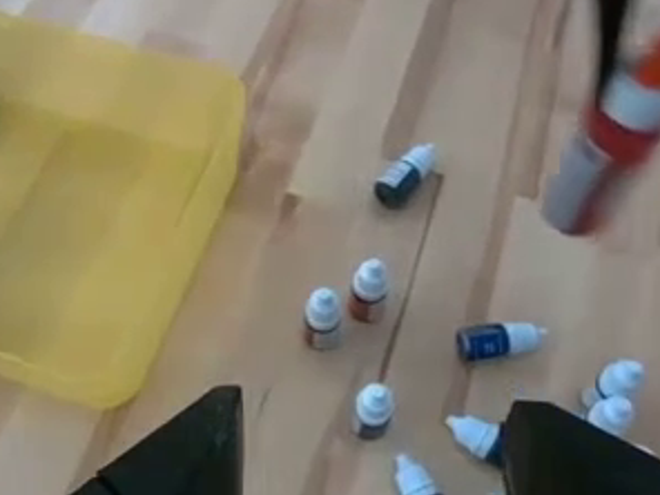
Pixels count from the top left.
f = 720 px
**Question:** How far does the spot at x=549, y=317 lie from the point of view of this shot? [millimeters] Reply in plain English.
**Answer:** Its depth is about 402 mm.

**Question:** Looking at this photo, what's the depth of the spot at x=90, y=261? [millimeters] Reply in plain English.
**Answer:** Close to 405 mm.

**Question:** Find out if the spot at x=199, y=351 is farther than 200 mm from the camera
**Answer:** yes

**Question:** Can you tell how far the spot at x=455, y=226 is from the camera? [millimeters] Reply in plain English.
**Answer:** About 429 mm from the camera.

**Question:** What depth does the camera see the spot at x=246, y=458 at? [millimeters] Reply in plain English.
**Answer:** Its depth is about 353 mm.

